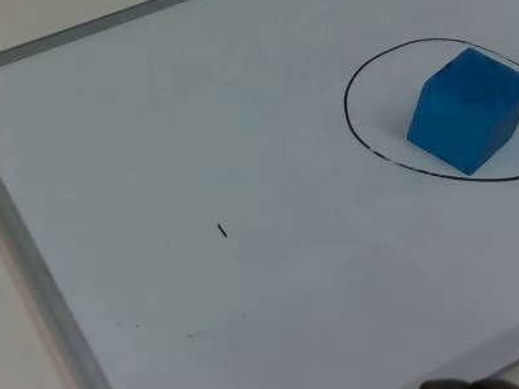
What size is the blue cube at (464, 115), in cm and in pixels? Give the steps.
Physical size: about 6.8 cm
Endpoints: (442, 158), (494, 60)
Size in pixels = sqrt((494 - 442)^2 + (158 - 60)^2) = 111 px
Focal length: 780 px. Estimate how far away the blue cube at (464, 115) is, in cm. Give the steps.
Distance from the camera = focal length * physical size / size in pixels = 780 * 6.8 / 111 = 47.8 cm
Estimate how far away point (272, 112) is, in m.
0.56
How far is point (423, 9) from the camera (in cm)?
62.3
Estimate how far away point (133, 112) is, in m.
0.56
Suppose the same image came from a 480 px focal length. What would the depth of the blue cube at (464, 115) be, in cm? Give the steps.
Distance from the camera = focal length * physical size / size in pixels = 480 * 6.8 / 111 = 29.4 cm
